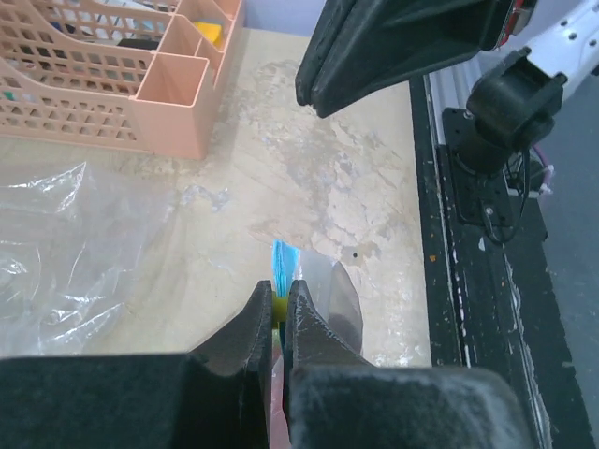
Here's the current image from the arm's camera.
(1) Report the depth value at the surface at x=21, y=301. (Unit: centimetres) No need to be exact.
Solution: 35
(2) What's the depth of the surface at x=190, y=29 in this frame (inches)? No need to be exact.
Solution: 19
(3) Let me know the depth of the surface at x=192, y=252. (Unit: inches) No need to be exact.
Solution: 16
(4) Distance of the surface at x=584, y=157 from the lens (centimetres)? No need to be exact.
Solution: 53
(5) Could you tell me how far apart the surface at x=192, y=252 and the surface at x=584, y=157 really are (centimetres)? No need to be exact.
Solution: 56
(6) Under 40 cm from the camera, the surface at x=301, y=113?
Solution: no
